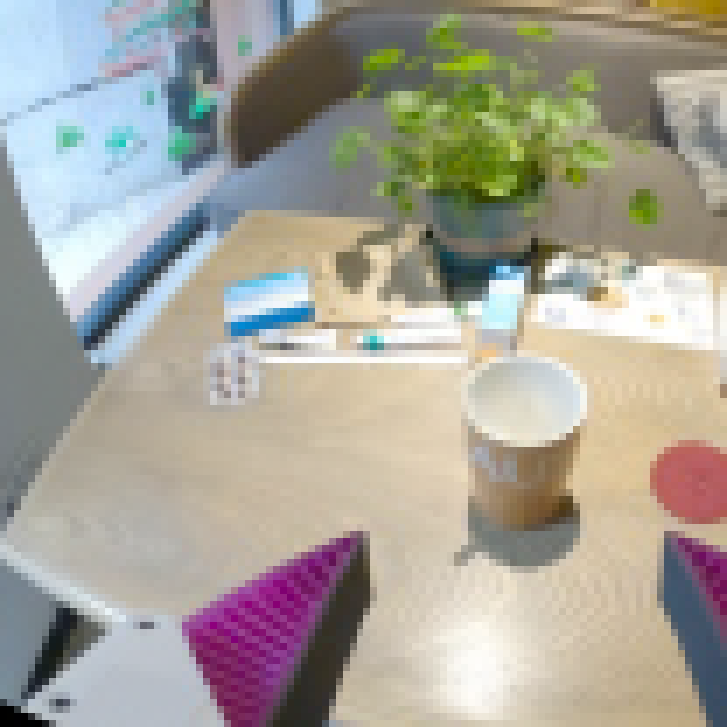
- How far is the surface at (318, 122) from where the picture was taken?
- 160.7 cm
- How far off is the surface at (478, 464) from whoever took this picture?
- 44.3 cm
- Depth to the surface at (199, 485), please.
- 56.5 cm
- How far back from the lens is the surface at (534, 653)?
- 40.6 cm
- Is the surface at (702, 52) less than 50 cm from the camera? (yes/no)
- No
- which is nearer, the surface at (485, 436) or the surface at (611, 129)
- The surface at (485, 436)
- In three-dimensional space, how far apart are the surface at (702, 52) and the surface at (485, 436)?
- 141.5 cm
